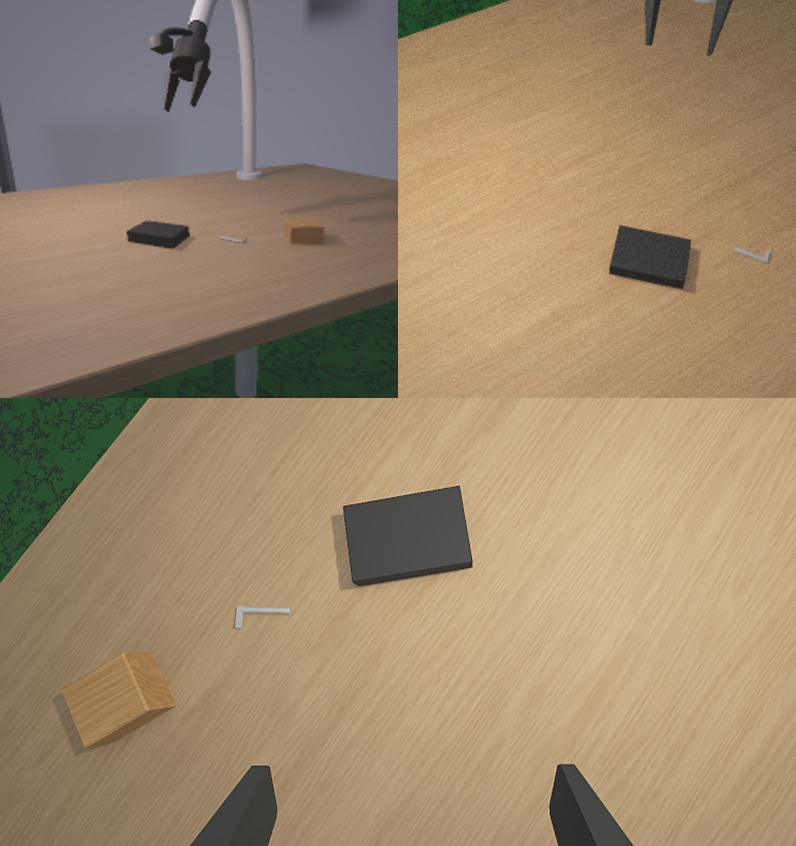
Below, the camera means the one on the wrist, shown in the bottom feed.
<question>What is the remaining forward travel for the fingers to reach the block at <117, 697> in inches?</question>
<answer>Around 7.4 inches to go.</answer>
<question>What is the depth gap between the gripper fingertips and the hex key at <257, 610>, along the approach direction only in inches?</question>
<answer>Estimated 9.4 inches.</answer>
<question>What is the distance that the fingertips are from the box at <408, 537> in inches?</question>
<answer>About 9.6 inches straight-line.</answer>
